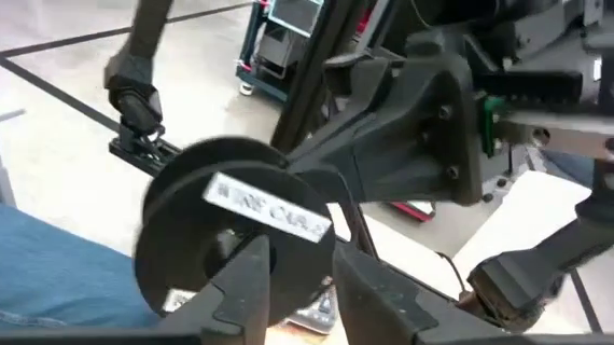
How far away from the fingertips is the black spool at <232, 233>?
Approx. 2.4 centimeters.
